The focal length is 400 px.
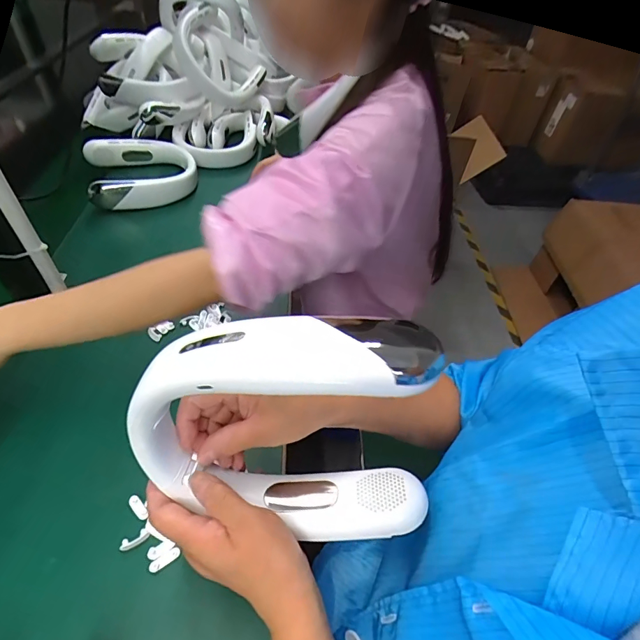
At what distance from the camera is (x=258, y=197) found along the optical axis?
427 millimetres

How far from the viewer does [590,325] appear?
0.833ft

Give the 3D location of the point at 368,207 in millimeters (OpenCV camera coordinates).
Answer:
(58, -134, 471)

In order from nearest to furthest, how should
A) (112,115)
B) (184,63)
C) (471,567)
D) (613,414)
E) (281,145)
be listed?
(613,414)
(471,567)
(281,145)
(184,63)
(112,115)

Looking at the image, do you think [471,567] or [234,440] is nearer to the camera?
[471,567]

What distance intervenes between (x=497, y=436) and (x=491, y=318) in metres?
1.631

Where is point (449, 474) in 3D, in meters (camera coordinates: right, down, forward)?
(0.101, 0.121, 0.311)

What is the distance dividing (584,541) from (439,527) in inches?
4.95

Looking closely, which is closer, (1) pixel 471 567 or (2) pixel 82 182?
(1) pixel 471 567

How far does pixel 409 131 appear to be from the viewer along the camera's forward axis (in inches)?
18.19

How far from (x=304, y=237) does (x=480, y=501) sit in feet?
0.973

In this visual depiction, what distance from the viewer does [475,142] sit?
5.313ft

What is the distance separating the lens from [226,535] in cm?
27.1

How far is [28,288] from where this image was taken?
55.3cm

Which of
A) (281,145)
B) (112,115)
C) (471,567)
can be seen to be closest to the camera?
(471,567)

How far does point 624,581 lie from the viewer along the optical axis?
17.1cm

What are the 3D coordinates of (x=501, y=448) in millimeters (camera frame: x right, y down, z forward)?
(125, 89, 275)

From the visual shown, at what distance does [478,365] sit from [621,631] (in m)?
0.279

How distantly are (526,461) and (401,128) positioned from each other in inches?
14.72

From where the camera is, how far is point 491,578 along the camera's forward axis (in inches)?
9.15

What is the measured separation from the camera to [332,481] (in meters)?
0.327

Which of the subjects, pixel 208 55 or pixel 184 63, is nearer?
pixel 184 63

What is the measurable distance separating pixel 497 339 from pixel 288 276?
4.783 ft
